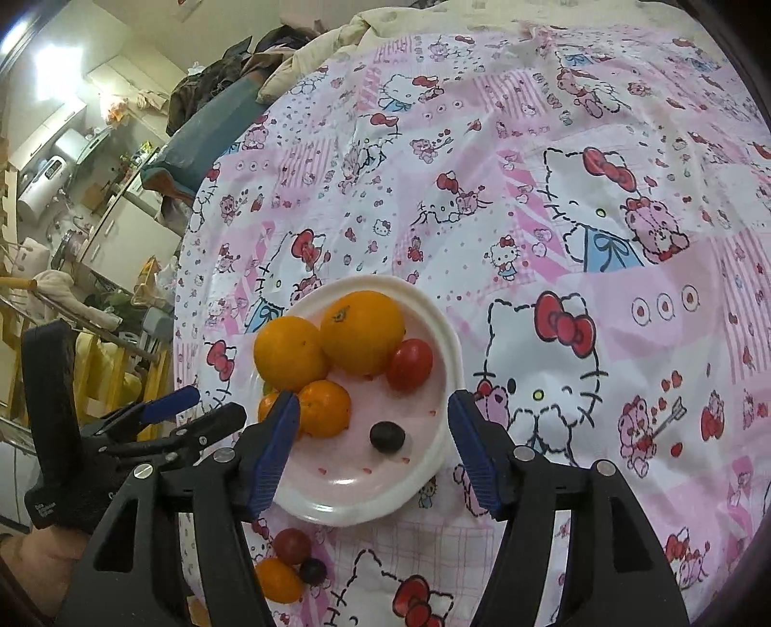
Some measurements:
Question: So how far away from us is the tomato at (410,364) in this picture? Roughly is fine. Write numbers in words.
Answer: nineteen centimetres

Question: Before I do anything, I need to know how wide the tomato at (410,364) is. Roughly is fine. Write numbers in words.
Answer: three centimetres

Question: Roughly how far is the pink Hello Kitty cloth at (574,188) from the dark round fruit at (386,436) in the actual scene? Roughly is fine. Write numbers in words.
Answer: twenty-four centimetres

Question: Across, is the dark round fruit at (386,436) bigger than 4 centimetres?
Answer: nope

